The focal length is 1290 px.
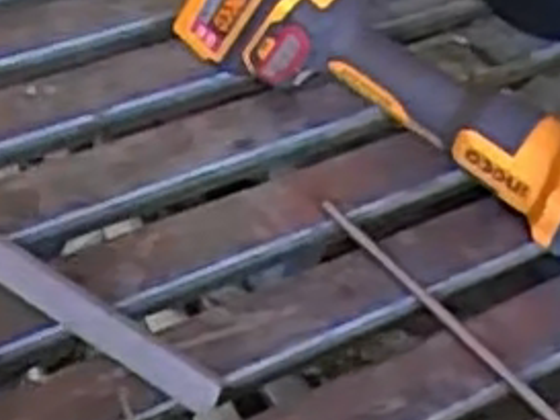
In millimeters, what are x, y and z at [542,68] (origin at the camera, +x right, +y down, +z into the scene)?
(187, -101, 910)

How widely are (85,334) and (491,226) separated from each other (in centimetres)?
25.6

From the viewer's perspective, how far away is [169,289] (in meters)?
0.764

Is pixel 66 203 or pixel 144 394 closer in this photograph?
pixel 144 394

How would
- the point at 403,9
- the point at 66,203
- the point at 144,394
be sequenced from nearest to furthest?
the point at 144,394, the point at 66,203, the point at 403,9

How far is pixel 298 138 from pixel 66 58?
0.170m

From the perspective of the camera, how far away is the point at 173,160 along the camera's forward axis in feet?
2.715

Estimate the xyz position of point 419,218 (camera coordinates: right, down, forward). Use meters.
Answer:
(0.088, 0.005, 0.809)

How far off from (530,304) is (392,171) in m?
0.127

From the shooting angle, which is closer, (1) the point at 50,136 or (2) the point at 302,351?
(2) the point at 302,351

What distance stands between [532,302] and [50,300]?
11.11 inches

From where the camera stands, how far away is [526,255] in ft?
2.600

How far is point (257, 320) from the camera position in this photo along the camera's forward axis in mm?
743

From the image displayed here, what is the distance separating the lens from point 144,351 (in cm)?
72.0

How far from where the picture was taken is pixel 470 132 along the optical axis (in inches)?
29.99

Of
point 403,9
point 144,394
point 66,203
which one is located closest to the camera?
point 144,394

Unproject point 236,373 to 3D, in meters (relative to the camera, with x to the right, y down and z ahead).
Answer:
(-0.023, 0.090, 0.722)

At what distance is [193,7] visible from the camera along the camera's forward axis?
82.5 centimetres

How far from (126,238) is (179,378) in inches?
4.21

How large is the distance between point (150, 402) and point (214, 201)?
0.154 metres

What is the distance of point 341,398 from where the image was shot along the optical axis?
713 mm

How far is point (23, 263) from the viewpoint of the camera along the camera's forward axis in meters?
0.765

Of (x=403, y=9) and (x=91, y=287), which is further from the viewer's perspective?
(x=403, y=9)
